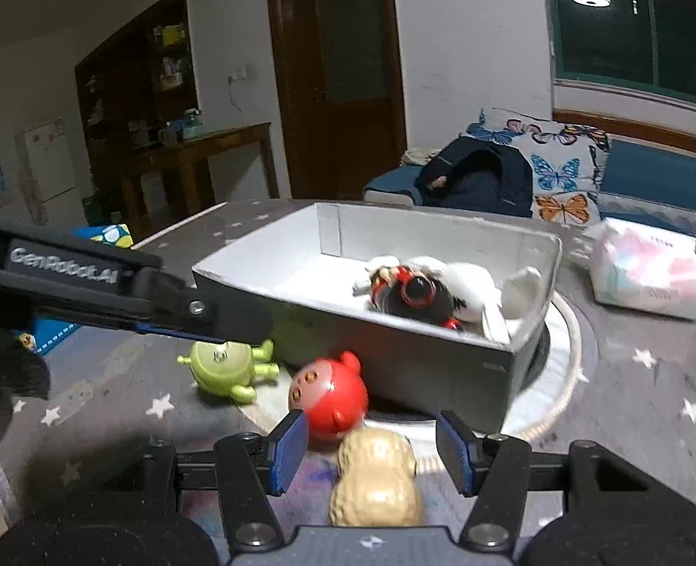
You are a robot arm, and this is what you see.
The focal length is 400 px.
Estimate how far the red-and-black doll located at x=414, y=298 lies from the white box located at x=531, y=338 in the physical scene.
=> 9.0 centimetres
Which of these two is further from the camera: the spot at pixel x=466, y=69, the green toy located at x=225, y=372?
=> The spot at pixel x=466, y=69
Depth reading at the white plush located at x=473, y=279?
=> 31.4 centimetres
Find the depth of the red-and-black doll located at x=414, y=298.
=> 28.1 centimetres
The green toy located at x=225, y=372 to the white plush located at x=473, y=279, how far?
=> 20.6 centimetres
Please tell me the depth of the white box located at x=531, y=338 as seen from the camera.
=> 22.1 centimetres
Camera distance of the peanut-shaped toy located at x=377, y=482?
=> 16.7 centimetres
